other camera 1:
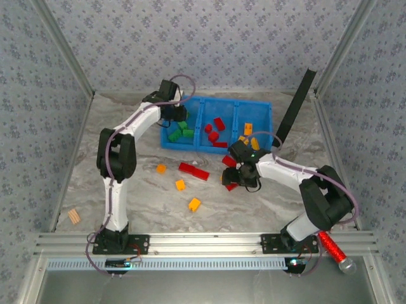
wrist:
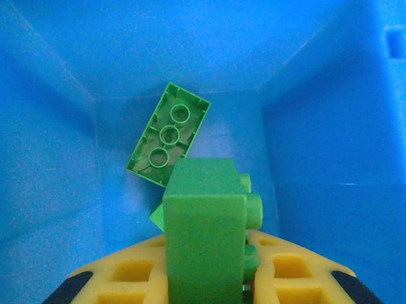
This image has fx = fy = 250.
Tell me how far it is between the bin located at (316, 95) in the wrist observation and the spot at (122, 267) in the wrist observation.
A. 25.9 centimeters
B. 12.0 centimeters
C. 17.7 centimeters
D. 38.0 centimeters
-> B
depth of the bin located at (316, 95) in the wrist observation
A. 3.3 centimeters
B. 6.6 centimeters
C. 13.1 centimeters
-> C
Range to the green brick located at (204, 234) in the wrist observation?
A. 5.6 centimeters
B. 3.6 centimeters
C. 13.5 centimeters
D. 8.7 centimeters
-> A
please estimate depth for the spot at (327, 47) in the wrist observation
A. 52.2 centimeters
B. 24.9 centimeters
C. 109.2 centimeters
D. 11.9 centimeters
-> D
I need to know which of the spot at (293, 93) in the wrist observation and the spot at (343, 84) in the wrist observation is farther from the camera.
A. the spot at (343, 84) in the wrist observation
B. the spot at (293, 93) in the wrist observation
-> B
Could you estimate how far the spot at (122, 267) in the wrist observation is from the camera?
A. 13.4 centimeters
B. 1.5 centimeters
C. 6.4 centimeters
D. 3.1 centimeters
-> C
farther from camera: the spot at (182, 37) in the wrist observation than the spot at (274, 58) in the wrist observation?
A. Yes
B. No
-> B
